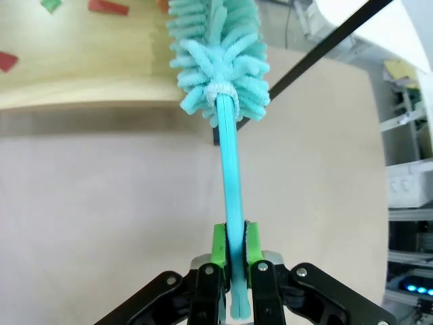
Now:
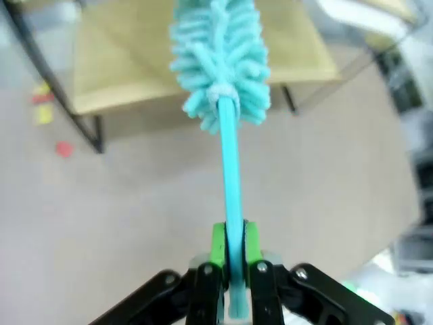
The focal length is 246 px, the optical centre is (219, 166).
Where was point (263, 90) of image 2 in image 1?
moved
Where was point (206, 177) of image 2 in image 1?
[73, 203]
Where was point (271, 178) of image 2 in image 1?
[156, 225]
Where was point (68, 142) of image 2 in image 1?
out of view
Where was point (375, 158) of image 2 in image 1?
[335, 227]
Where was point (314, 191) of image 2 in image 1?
hidden
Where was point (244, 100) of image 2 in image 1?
moved
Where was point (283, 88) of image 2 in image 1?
hidden
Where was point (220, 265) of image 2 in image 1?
on the gripper
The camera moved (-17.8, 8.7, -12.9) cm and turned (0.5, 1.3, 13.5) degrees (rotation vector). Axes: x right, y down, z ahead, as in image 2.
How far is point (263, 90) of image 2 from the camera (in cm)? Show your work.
Match in image 1: it moved, so can't triangulate
Depth by eye ≈ 14.7 cm
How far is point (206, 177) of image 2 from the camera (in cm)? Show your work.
Match in image 1: (73, 203)
Lens distortion: too large to triangulate
Depth by eye ≈ 43.8 cm
